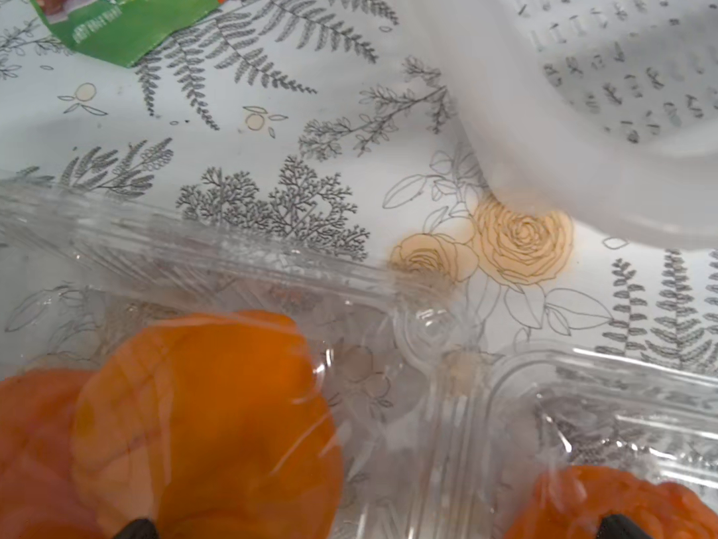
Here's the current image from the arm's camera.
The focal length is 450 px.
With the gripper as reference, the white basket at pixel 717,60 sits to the right.
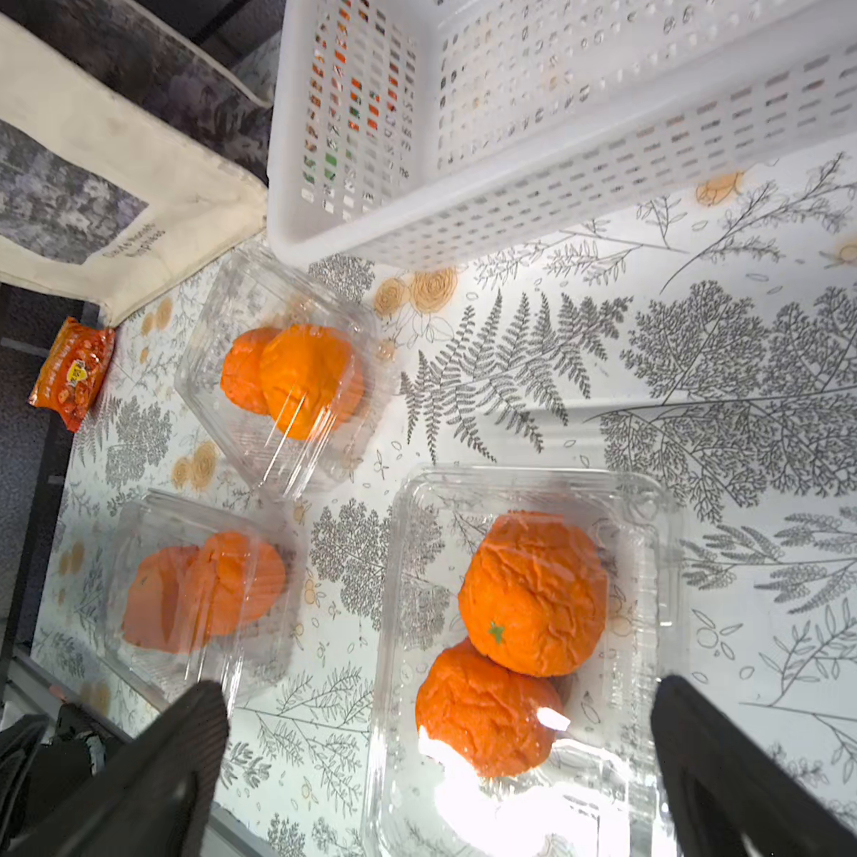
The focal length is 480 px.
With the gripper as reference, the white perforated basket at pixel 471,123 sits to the right.
